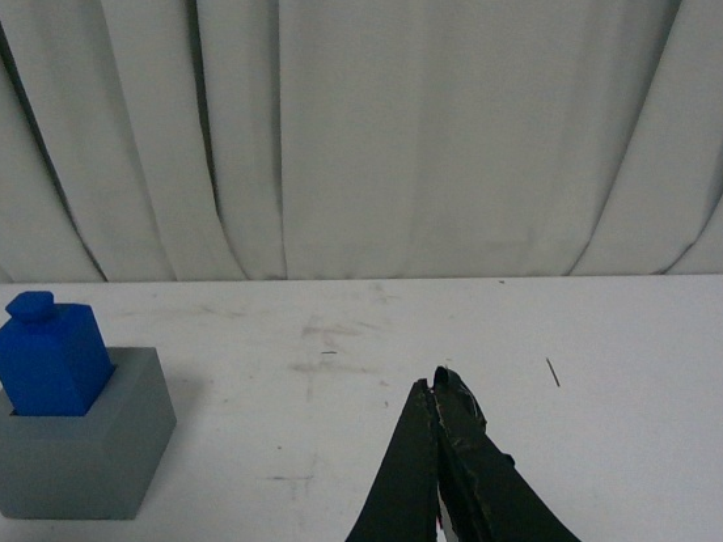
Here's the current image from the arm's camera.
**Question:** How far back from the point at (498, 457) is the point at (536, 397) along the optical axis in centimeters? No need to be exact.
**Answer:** Just about 37 cm.

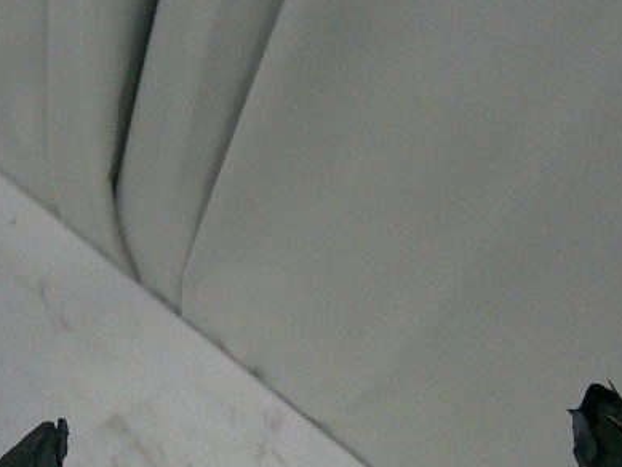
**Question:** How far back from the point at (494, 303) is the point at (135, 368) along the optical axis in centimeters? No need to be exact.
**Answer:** Just about 11 cm.

